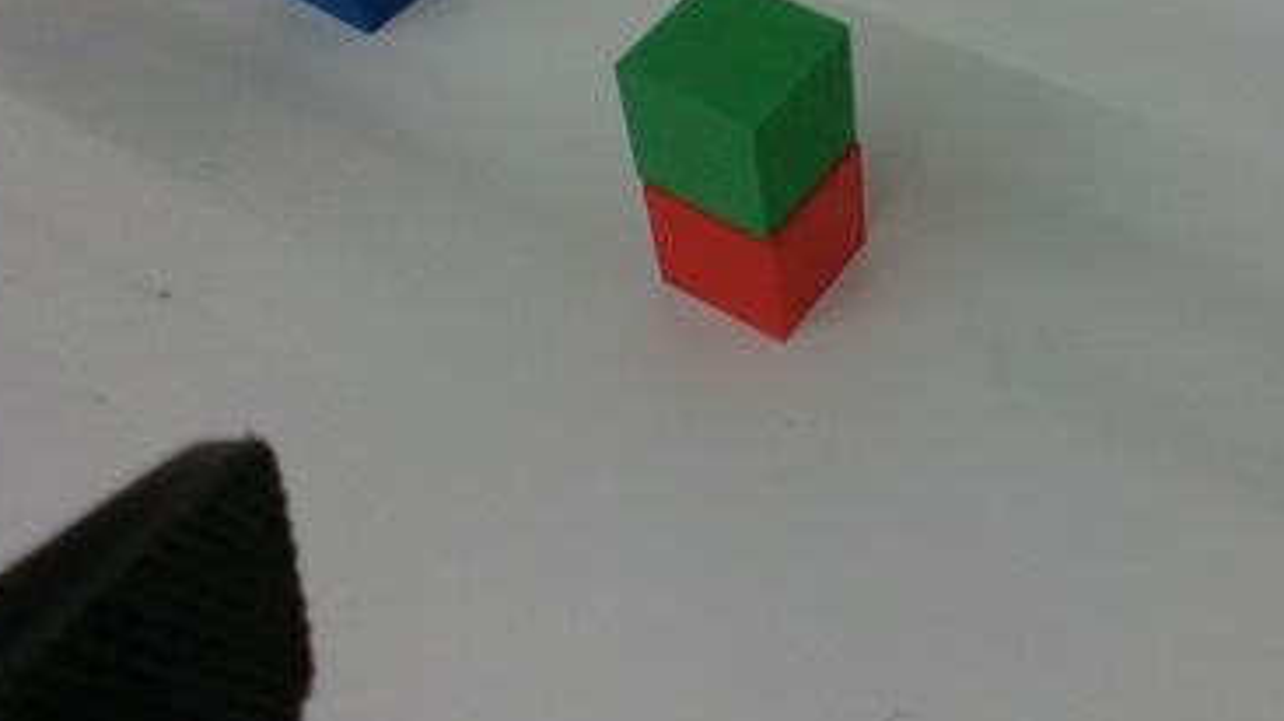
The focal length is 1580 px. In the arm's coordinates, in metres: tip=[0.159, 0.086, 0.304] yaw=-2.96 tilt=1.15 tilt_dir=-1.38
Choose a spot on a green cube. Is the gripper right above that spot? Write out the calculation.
Green cube: pixel (739, 71)
Where the gripper would land: below the image
Error right in the image ≈ -0.038 m
Error up in the image ≈ 0.272 m
Image right, in the arm's axes = (cos(yaw), sin(yaw)) = (cos(-2.96), sin(-2.96)) = (-0.984, -0.181)
Image up, in the arm's axes = (-sin(yaw), cos(yaw)) = (0.181, -0.984)
Move = error right · image right + error up · image up = -0.038 · (-0.984, -0.181) + 0.272 · (0.181, -0.984) = (0.087, -0.261) m
Goal = tip + move = (0.159, 0.086) + (0.087, -0.261) = (0.246, -0.175) m
Distance to move = √(0.087² + (-0.261)²) = 0.275 m
Lined up (within 0.02 m)? 0.275 ≥ 0.02, so no
